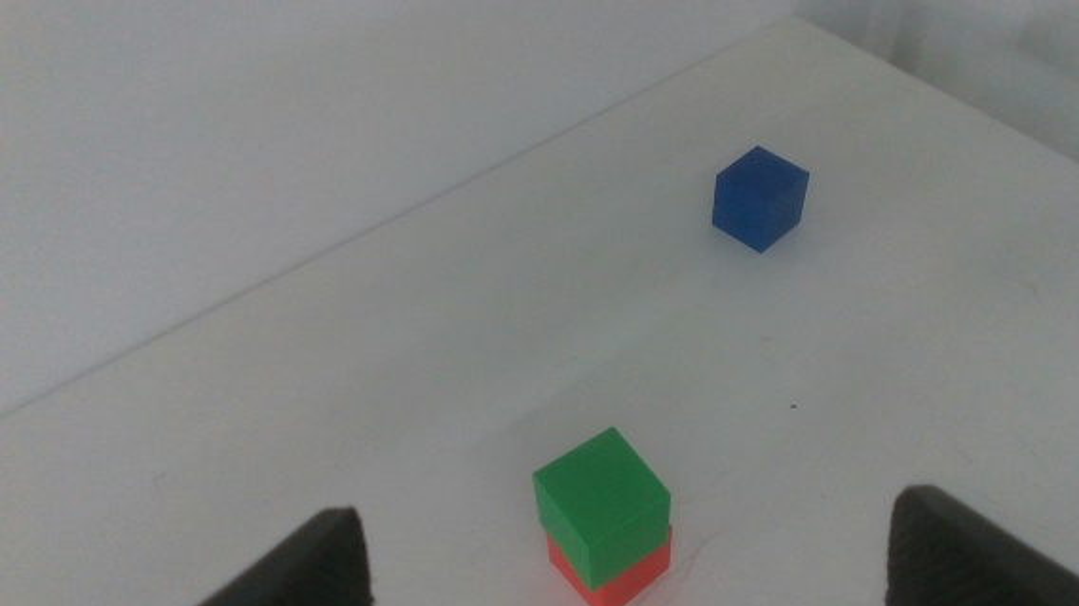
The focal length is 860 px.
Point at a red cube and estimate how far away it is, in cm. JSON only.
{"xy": [610, 597], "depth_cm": 46.4}
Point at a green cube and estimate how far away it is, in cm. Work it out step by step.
Position in the image: (599, 498)
Edges: (567, 452), (639, 559)
Apparent span = sqrt((639 - 567)^2 + (559 - 452)^2) = 129 px
Real span: about 6.9 cm
Depth = focal length * real span / apparent span = 860 * 6.9 / 129 = 46.0 cm
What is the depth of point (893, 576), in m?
0.116
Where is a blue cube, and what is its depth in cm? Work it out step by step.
Position in the image: (762, 200)
Edges: (736, 239), (780, 156)
Apparent span = sqrt((780 - 736)^2 + (239 - 156)^2) = 94 px
Real span: about 7.0 cm
Depth = focal length * real span / apparent span = 860 * 7.0 / 94 = 64.0 cm
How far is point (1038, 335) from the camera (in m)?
0.597
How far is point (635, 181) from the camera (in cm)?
73.6
